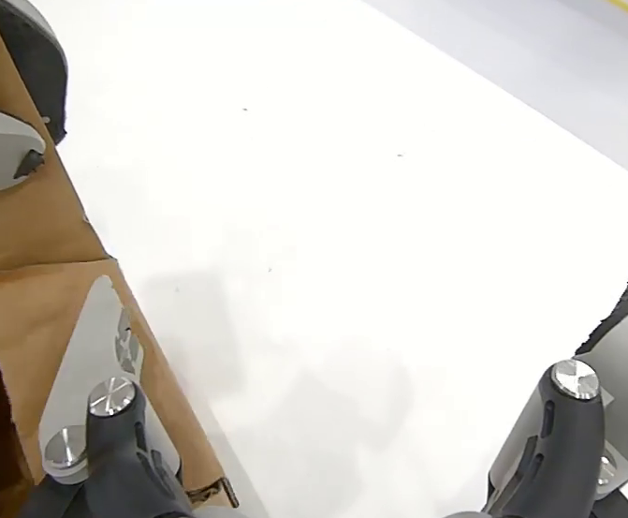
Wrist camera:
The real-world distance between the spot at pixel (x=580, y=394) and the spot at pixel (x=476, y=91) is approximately 338mm.
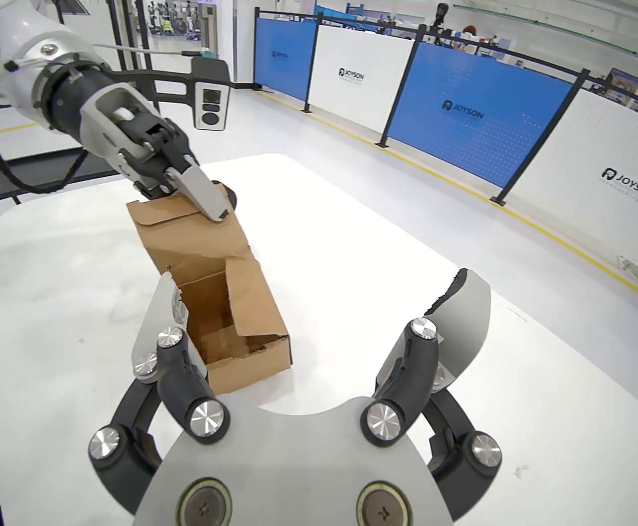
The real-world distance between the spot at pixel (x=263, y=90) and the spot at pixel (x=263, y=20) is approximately 978mm.
